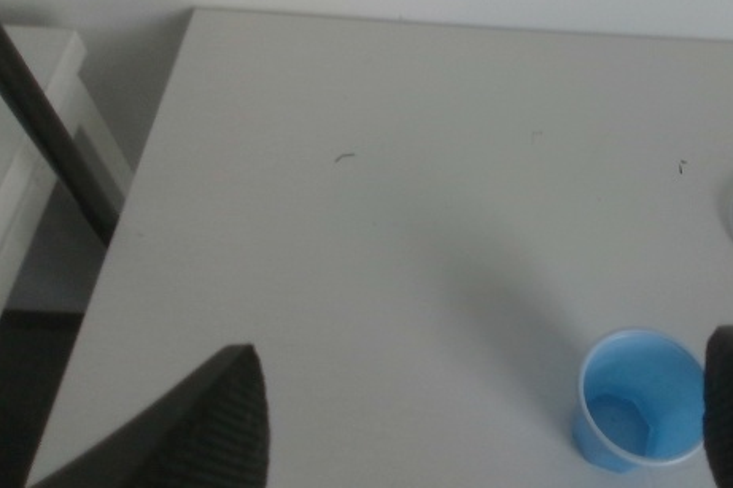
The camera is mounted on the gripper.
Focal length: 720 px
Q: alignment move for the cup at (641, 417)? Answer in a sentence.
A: Pointing the fingers straight at the cup at (641, 417) calls for a shift of 102 millimetres right and 208 millimetres down.
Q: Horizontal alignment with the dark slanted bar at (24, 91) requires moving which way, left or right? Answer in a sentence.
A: To bring the tool in line with the dark slanted bar at (24, 91), nudge it left.
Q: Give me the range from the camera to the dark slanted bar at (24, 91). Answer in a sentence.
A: Relative to the camera, the dark slanted bar at (24, 91) sits at a depth of 404 millimetres.
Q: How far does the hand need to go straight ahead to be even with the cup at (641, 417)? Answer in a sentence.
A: The axial distance from the jaws to the cup at (641, 417) is 265 millimetres.
